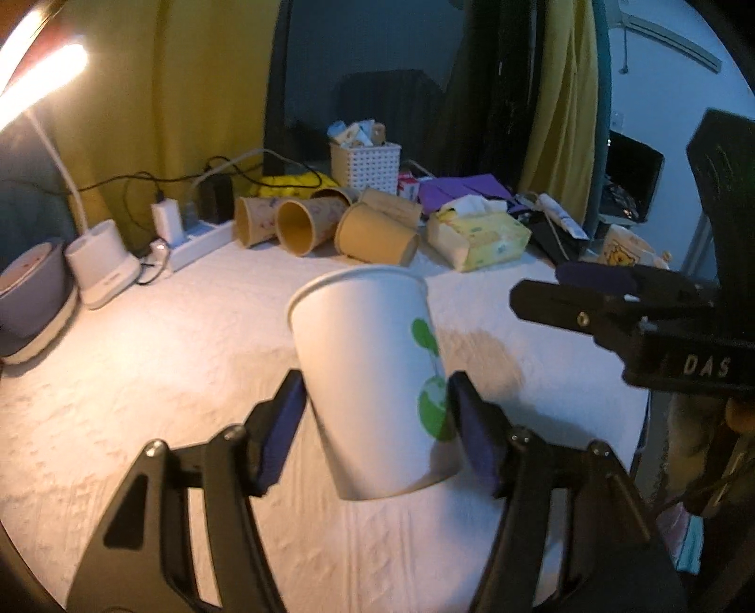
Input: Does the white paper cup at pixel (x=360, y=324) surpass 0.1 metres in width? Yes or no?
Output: No.
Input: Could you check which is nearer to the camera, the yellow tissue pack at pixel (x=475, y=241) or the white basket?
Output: The yellow tissue pack.
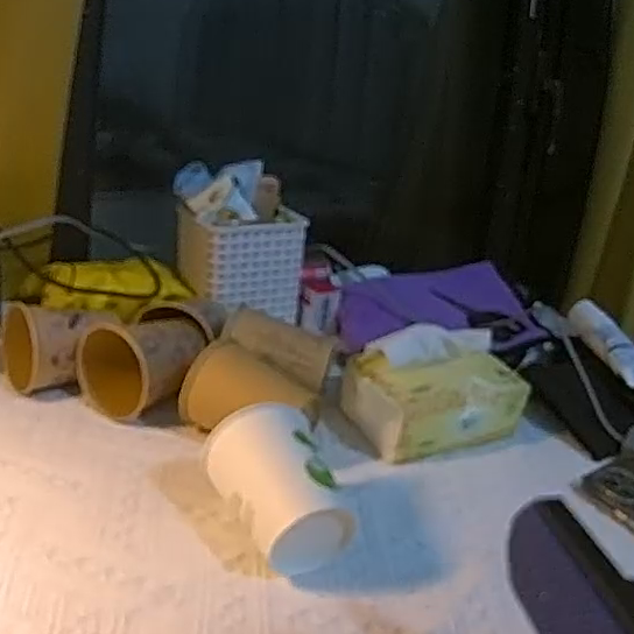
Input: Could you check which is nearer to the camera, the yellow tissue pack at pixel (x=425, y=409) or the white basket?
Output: The yellow tissue pack.
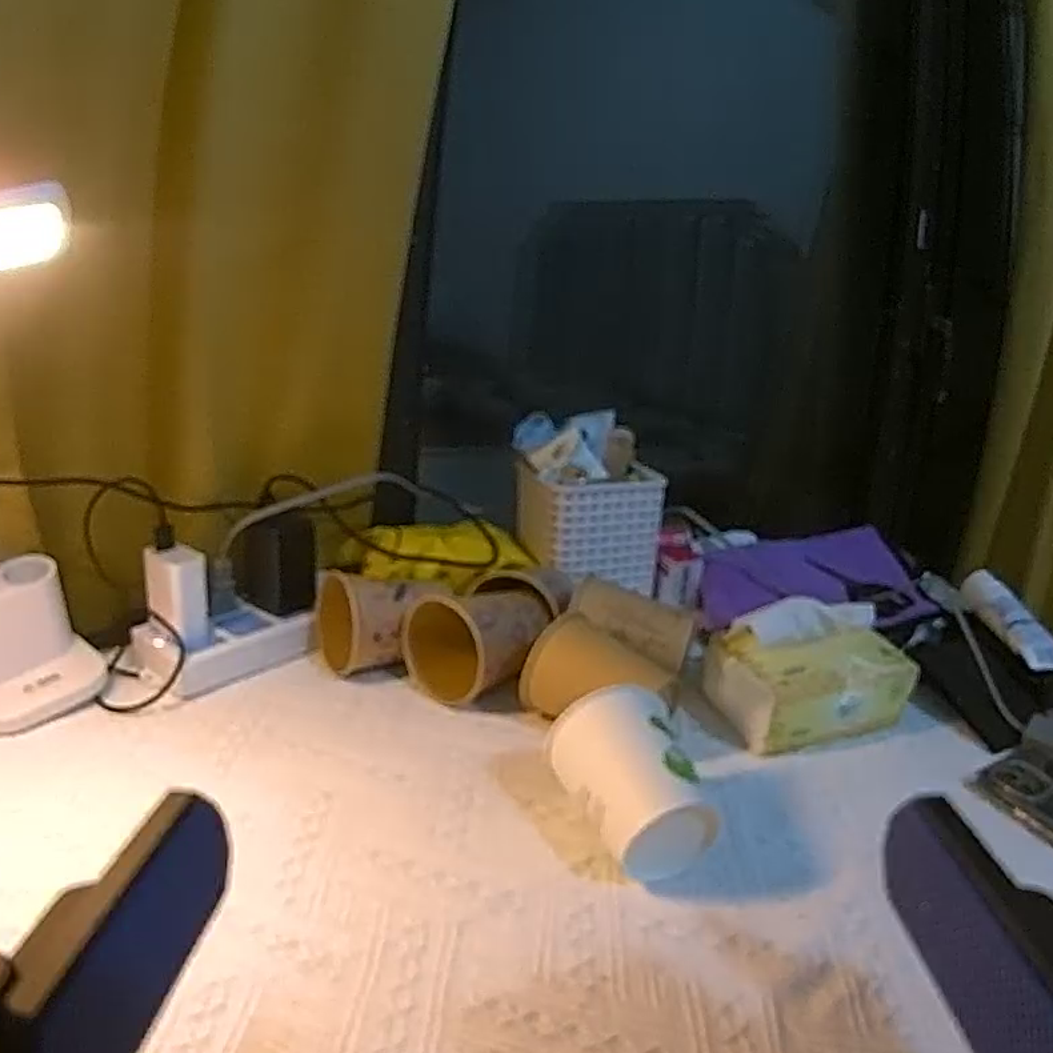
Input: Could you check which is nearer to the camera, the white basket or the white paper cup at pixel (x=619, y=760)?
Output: The white paper cup.
